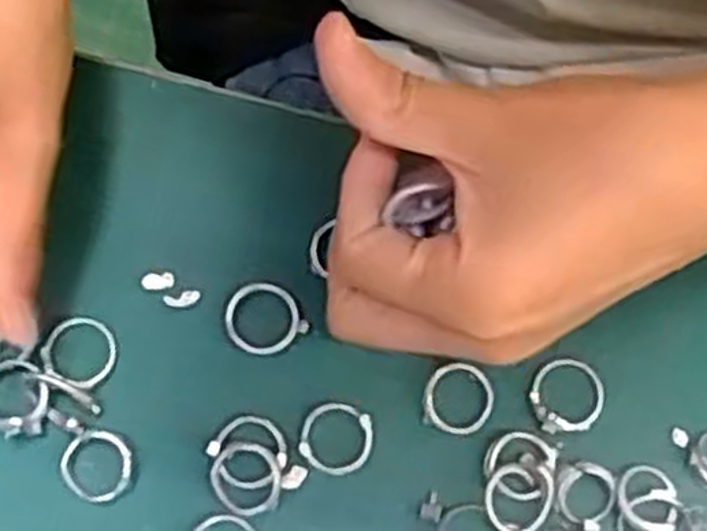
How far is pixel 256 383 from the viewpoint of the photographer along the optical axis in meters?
0.295

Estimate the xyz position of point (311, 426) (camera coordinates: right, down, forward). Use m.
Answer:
(-0.012, 0.047, 0.292)

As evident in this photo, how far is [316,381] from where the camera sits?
0.973ft

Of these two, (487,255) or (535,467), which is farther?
(535,467)

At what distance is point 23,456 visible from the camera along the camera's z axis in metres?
0.291

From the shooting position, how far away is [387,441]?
29.5 cm

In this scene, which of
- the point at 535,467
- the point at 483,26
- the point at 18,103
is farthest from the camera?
the point at 483,26

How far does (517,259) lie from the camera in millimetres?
228

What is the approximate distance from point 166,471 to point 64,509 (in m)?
0.031

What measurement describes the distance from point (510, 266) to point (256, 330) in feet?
0.320

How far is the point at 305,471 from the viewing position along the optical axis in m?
0.290

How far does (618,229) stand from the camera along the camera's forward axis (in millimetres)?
227

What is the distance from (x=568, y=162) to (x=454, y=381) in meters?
0.089

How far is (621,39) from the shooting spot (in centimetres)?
35.1

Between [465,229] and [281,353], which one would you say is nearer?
[465,229]

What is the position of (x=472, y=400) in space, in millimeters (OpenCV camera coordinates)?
(35, 40, 296)

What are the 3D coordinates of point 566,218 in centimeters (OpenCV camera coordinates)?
(4.9, -1.1, 22.8)

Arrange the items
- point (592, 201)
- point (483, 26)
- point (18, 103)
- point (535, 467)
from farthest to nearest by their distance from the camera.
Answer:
1. point (483, 26)
2. point (535, 467)
3. point (18, 103)
4. point (592, 201)

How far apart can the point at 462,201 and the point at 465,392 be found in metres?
0.078

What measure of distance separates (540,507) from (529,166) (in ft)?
0.343

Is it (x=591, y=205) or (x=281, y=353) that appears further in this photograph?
(x=281, y=353)

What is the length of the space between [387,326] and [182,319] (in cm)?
7.2

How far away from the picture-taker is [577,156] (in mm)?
232
